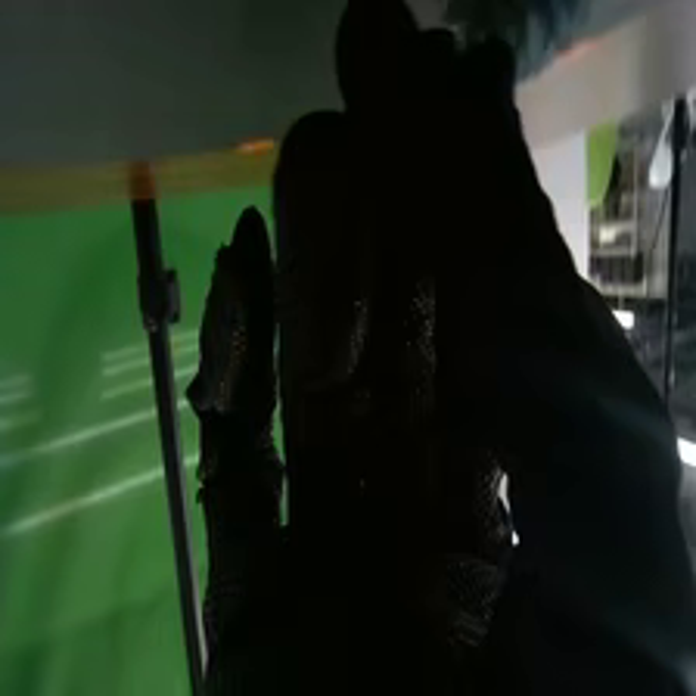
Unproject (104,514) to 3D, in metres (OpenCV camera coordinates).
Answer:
(-0.775, 0.298, 1.091)

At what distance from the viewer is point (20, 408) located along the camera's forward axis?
984 millimetres

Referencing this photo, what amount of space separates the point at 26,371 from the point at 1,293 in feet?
0.427

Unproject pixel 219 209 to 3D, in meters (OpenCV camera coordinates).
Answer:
(-0.437, -0.253, 1.158)

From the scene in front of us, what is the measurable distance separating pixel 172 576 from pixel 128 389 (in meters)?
0.389

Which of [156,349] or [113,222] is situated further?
[113,222]

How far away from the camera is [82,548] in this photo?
107.1cm

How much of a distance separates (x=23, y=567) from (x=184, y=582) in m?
1.021

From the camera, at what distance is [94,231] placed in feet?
3.400

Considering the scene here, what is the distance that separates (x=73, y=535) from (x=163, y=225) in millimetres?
597

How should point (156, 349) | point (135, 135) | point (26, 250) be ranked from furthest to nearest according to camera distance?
point (26, 250)
point (156, 349)
point (135, 135)

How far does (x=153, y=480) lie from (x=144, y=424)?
0.361 ft

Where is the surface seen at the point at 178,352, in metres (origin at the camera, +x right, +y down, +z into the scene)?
(-0.563, 0.013, 1.140)

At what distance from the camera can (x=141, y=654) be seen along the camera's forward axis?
3.845 ft

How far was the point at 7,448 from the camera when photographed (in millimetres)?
976

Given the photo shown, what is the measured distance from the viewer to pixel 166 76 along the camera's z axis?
5.80 inches

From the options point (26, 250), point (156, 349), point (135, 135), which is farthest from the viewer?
point (26, 250)

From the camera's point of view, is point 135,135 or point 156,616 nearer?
point 135,135

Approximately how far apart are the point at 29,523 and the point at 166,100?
1243 millimetres

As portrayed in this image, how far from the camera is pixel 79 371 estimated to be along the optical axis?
1.040 metres

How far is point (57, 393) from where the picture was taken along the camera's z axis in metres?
1.020

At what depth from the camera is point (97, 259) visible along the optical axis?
104.3 centimetres

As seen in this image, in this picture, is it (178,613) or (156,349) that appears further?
(178,613)
